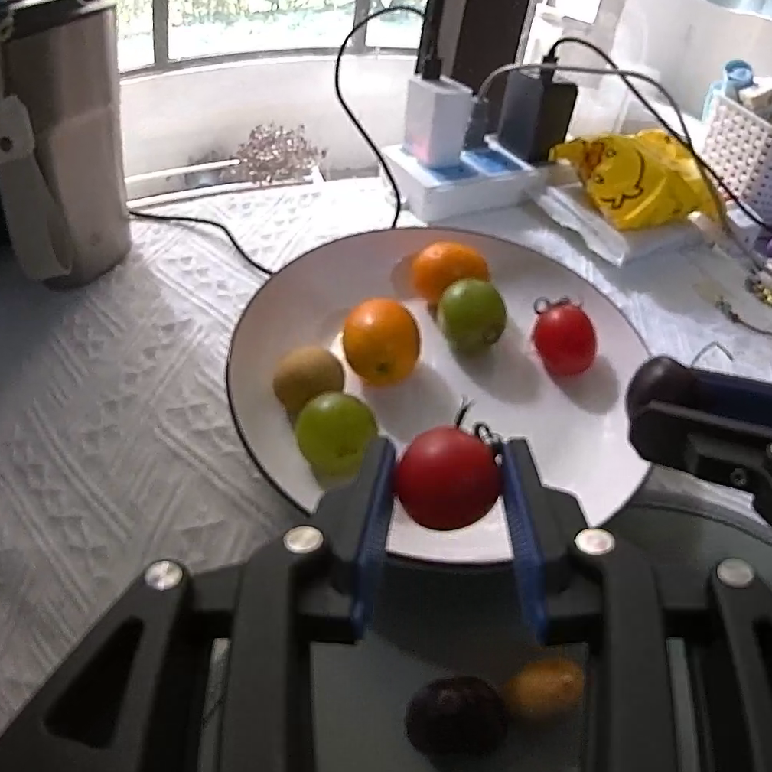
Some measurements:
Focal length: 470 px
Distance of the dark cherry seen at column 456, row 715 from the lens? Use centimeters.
That's 9.6 cm.

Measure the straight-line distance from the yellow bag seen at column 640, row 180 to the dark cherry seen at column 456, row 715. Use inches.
Approximately 12.1 in.

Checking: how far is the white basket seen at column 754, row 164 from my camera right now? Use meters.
I'd estimate 0.329 m.

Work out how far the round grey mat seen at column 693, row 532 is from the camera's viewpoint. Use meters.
Somewhere near 0.169 m.

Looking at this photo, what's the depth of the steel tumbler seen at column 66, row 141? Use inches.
Maybe 6.2 in.

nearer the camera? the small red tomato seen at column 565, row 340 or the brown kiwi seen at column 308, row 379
It's the brown kiwi.

